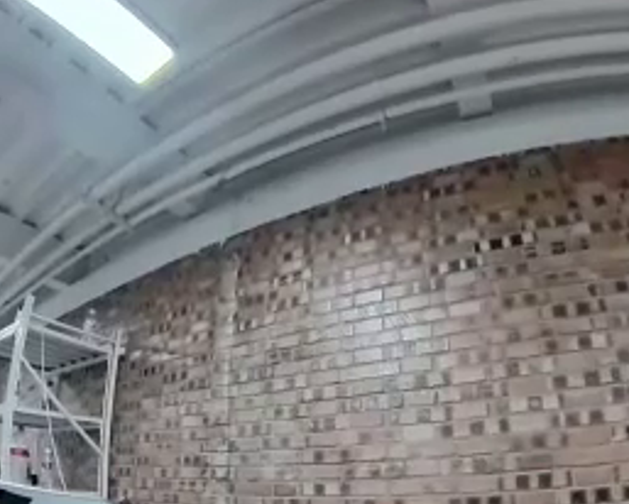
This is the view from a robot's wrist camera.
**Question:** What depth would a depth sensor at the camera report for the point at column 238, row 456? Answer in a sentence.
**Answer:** The estimated depth of the point at column 238, row 456 from the camera is 1.38 m.

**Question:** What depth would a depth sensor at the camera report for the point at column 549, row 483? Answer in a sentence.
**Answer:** The camera sees the point at column 549, row 483 at a depth of 0.80 m.

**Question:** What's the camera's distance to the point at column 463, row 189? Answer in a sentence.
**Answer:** The point at column 463, row 189 appears at a camera distance of 1.49 m.

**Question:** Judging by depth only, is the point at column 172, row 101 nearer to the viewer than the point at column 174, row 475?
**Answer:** No

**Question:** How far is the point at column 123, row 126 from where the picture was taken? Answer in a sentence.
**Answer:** From where the picture was taken, the point at column 123, row 126 is about 2.05 m away.

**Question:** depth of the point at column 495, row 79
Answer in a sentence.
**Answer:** The distance from the camera to the point at column 495, row 79 is 1.39 m.

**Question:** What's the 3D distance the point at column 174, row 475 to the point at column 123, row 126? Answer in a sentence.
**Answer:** The straight-line distance between the point at column 174, row 475 and the point at column 123, row 126 is 1.84 m.

